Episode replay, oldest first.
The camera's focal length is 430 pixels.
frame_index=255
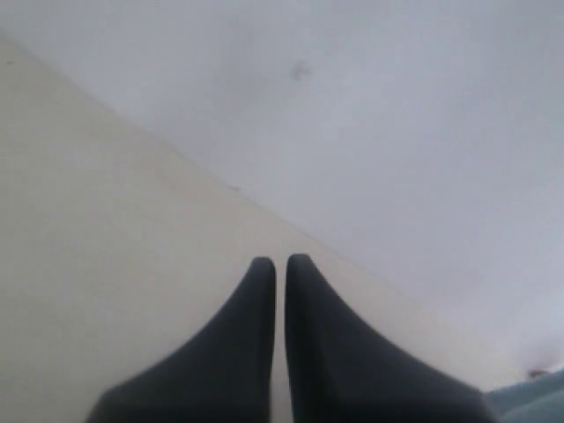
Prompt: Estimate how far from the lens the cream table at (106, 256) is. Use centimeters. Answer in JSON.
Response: {"estimate_cm": 43.4}

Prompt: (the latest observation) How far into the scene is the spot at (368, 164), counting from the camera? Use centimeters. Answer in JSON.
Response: {"estimate_cm": 78.1}

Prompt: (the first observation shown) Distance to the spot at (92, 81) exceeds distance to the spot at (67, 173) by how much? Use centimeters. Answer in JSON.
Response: {"estimate_cm": 14.9}

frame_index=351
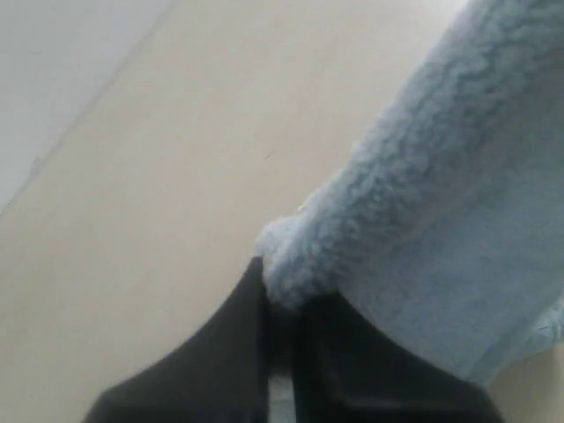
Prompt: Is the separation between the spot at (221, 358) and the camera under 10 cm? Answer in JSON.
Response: {"estimate": true}

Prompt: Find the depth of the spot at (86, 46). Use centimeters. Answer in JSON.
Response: {"estimate_cm": 47.6}

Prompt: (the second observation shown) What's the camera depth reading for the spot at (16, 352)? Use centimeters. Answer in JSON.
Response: {"estimate_cm": 40.2}

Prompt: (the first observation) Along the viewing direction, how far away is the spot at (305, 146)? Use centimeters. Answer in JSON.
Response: {"estimate_cm": 74.4}

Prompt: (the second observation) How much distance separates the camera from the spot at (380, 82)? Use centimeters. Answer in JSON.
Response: {"estimate_cm": 48.3}

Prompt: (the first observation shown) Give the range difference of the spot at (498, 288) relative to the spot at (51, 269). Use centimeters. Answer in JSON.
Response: {"estimate_cm": 66.3}

